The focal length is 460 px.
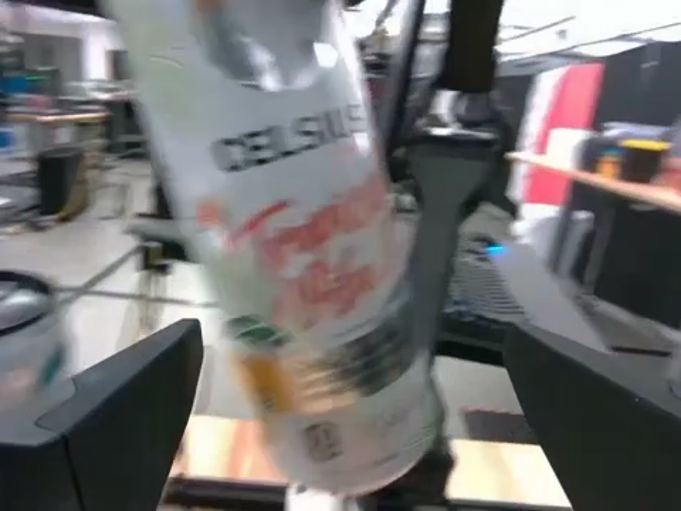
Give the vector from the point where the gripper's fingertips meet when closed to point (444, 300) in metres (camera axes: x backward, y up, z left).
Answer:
(-0.278, -0.017, -0.083)

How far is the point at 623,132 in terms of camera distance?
7.600 feet

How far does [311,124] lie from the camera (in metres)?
0.106

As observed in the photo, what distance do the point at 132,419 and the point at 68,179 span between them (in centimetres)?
419.1

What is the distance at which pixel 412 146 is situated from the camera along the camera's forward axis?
14.63 inches

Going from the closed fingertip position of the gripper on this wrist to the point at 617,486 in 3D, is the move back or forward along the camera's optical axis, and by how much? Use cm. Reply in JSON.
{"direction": "back", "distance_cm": 3.4}

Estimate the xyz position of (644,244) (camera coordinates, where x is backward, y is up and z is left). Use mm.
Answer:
(-2816, 62, -1802)

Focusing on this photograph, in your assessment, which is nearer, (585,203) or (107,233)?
(585,203)

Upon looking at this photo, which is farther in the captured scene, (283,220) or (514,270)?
(514,270)

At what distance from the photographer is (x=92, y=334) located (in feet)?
7.107

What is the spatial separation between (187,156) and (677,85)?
3325 millimetres

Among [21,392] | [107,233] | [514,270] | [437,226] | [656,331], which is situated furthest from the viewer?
[107,233]

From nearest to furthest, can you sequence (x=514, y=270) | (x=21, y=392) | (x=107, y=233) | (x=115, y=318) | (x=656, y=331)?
1. (x=21, y=392)
2. (x=514, y=270)
3. (x=115, y=318)
4. (x=656, y=331)
5. (x=107, y=233)

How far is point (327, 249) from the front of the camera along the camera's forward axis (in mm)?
112

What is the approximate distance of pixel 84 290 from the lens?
2.589 metres

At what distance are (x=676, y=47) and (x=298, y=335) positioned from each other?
3.421 m

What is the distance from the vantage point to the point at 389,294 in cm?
12.2

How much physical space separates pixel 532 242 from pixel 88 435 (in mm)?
3448

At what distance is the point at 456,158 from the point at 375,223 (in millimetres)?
277

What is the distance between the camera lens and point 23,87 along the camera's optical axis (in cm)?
363.0

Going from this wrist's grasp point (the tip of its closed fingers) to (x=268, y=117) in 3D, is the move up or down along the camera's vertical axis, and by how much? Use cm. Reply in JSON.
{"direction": "up", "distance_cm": 5.1}

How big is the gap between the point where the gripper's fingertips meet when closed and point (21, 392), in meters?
0.104

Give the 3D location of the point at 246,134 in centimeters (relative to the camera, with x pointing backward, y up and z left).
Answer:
(-10.2, 2.7, 2.1)

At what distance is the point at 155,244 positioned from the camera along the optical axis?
0.757 metres

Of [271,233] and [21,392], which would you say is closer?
[271,233]

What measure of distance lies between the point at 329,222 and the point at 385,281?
2.3 centimetres

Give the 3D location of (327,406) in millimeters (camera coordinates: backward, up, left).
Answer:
(-124, -41, 4)
